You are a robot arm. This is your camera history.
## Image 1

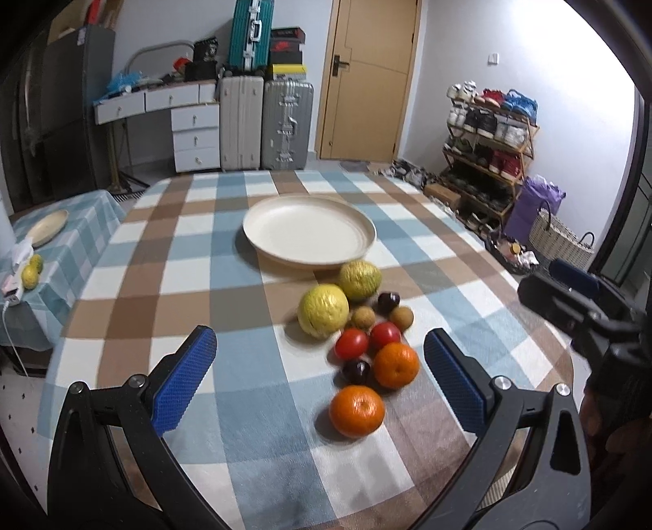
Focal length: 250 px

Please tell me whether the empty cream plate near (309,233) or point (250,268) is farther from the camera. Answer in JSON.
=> {"estimate": "empty cream plate near (309,233)"}
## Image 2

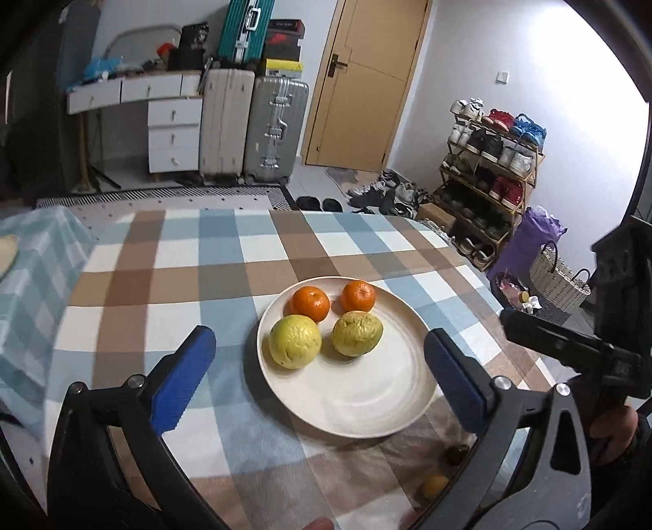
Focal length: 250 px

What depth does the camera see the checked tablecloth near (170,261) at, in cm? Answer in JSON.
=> {"estimate_cm": 30.2}
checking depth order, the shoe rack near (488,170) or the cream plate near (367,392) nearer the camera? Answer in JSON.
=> {"estimate": "cream plate"}
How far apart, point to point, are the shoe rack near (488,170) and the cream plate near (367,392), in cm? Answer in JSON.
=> {"estimate_cm": 170.0}
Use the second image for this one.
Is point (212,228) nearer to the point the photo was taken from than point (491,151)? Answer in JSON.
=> {"estimate": true}
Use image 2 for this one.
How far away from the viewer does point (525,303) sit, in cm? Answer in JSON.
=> {"estimate_cm": 66.9}
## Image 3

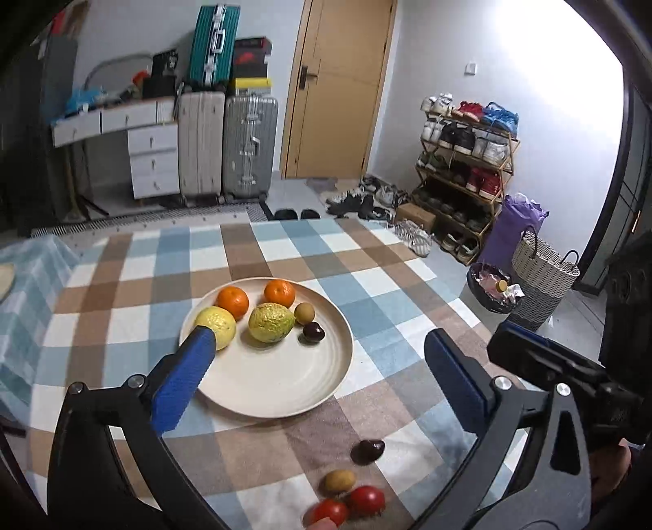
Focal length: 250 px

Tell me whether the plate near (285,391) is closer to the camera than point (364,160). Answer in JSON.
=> {"estimate": true}
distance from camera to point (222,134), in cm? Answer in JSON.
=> {"estimate_cm": 141.5}
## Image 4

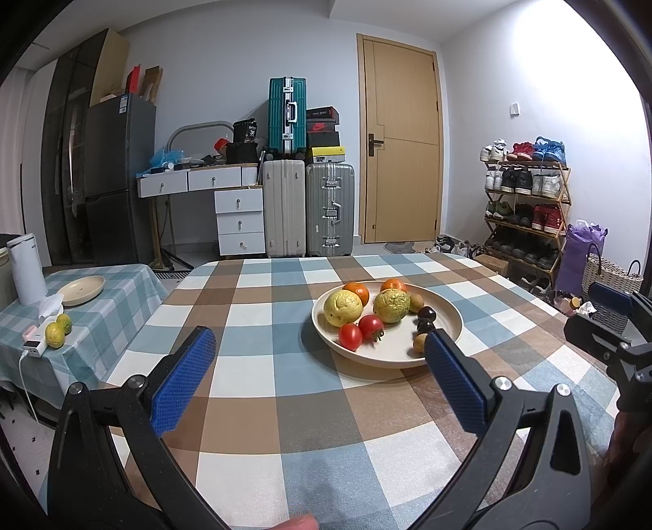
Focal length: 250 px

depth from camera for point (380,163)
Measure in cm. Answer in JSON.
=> {"estimate_cm": 225.3}
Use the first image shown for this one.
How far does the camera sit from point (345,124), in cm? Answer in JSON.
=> {"estimate_cm": 222.2}
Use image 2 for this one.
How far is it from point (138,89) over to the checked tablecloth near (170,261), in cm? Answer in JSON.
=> {"estimate_cm": 142.6}
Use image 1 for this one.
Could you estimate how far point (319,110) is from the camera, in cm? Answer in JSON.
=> {"estimate_cm": 206.4}
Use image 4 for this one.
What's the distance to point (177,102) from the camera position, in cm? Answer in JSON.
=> {"estimate_cm": 171.0}
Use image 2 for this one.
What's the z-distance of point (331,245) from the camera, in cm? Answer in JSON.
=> {"estimate_cm": 41.8}
